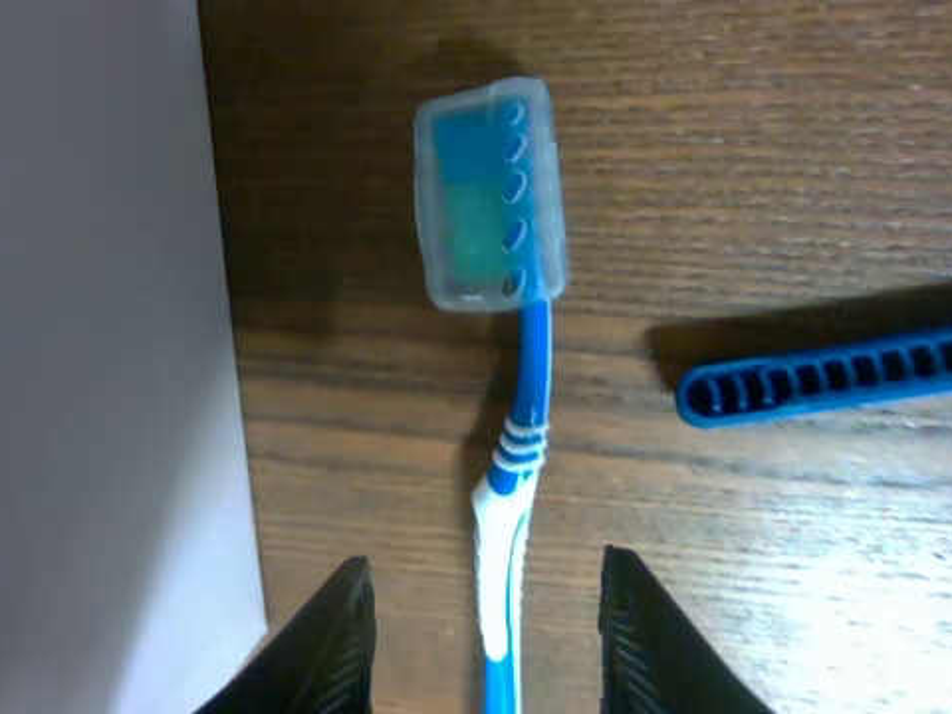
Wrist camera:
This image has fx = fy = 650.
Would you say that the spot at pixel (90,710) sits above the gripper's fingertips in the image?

no

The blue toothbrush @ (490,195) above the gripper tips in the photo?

yes

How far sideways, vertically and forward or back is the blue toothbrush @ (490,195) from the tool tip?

right by 0.2 inches, up by 2.0 inches, forward by 1.6 inches

